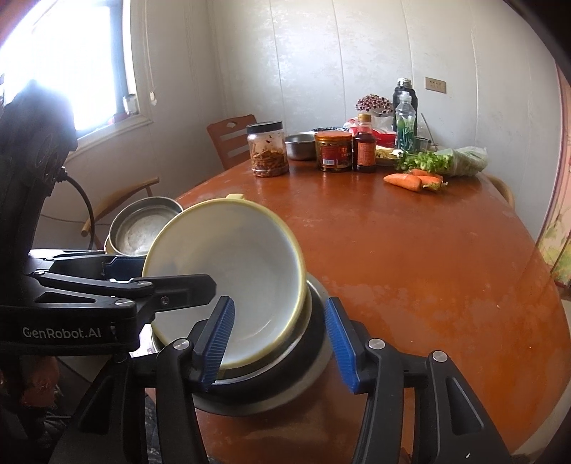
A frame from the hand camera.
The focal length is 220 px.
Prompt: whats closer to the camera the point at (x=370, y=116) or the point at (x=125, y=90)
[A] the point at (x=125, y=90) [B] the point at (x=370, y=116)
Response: B

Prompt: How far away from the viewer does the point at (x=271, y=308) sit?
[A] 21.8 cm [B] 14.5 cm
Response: B

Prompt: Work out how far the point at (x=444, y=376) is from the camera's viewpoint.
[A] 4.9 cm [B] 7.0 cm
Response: A

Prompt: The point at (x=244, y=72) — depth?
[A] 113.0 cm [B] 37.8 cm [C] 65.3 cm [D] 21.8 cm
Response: A

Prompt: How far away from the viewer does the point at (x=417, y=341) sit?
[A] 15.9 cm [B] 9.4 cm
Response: A

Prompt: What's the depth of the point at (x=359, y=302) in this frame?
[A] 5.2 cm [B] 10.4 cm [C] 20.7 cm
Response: C

